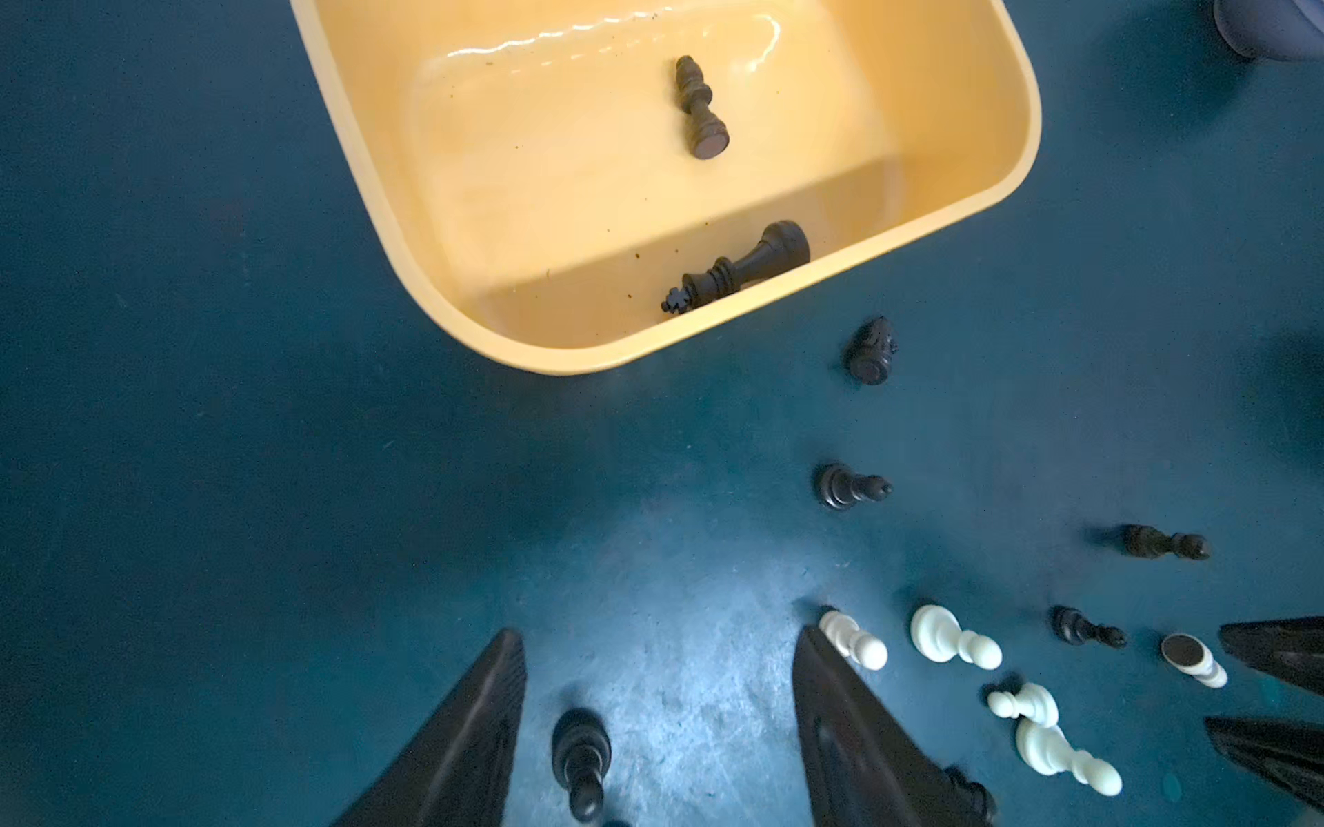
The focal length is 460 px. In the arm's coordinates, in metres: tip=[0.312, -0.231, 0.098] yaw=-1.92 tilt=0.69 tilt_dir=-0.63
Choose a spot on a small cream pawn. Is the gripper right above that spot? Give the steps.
Small cream pawn: pixel (1031, 704)
Spot straight below the gripper: (606, 588)
Error right in the picture ≈ 0.184 m
Error up in the picture ≈ -0.051 m
Picture right, in the arm's axes = (cos(yaw), sin(yaw)) = (cos(-1.92), sin(-1.92)) = (-0.342, -0.940)
Picture up, in the arm's axes = (-sin(yaw), cos(yaw)) = (0.940, -0.342)
Move = error right × picture right + error up × picture up = 0.184 × (-0.342, -0.940) + (-0.051) × (0.940, -0.342) = (-0.111, -0.156) m
Goal = tip + move = (0.312, -0.231) + (-0.111, -0.156) = (0.201, -0.387) m
Length of the move = √((-0.111)² + (-0.156)²) = 0.191 m
Lined up (within 0.02 m)? 0.191 ≥ 0.02, so no
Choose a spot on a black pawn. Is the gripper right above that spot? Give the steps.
Black pawn: pixel (581, 748)
Spot straight below the gripper: (606, 588)
Error right in the picture ≈ -0.009 m
Error up in the picture ≈ -0.048 m
Picture right, in the arm's axes = (cos(yaw), sin(yaw)) = (cos(-1.92), sin(-1.92)) = (-0.342, -0.940)
Picture up, in the arm's axes = (-sin(yaw), cos(yaw)) = (0.940, -0.342)
Move = error right × picture right + error up × picture up = -0.009 × (-0.342, -0.940) + (-0.048) × (0.940, -0.342) = (-0.042, 0.025) m
Goal = tip + move = (0.312, -0.231) + (-0.042, 0.025) = (0.270, -0.206) m
Length of the move = √((-0.042)² + 0.025²) = 0.049 m
Lined up (within 0.02 m)? 0.049 ≥ 0.02, so no
